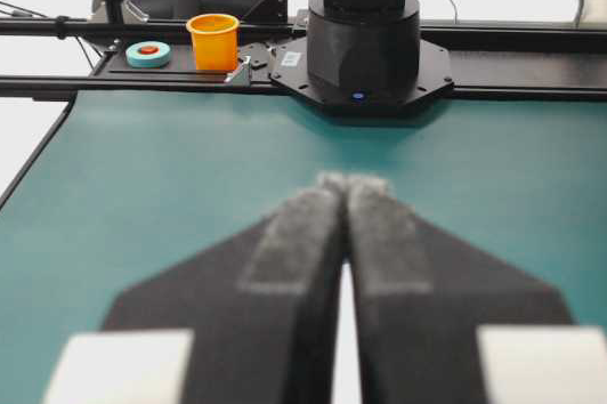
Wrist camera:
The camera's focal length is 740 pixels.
Operator: The orange cup less wide than 5 inches? Format: JSON
Robot: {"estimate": true}
